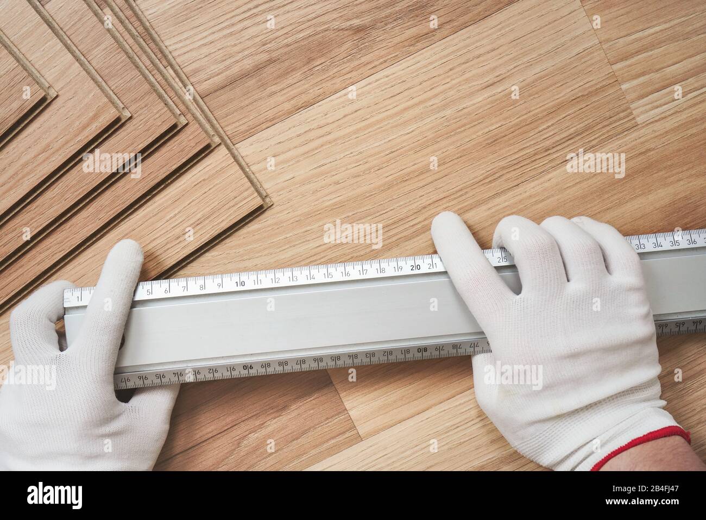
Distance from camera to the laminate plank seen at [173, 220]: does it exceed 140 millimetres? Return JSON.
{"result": true}
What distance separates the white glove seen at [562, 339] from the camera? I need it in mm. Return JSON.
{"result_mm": 294}
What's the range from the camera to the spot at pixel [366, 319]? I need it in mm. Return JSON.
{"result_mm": 309}
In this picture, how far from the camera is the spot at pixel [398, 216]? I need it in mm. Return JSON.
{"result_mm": 329}
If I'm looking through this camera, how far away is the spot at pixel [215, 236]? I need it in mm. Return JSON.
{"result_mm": 323}
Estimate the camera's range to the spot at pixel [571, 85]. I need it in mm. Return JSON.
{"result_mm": 331}
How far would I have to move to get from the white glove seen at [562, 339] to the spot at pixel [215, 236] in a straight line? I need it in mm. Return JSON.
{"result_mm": 202}
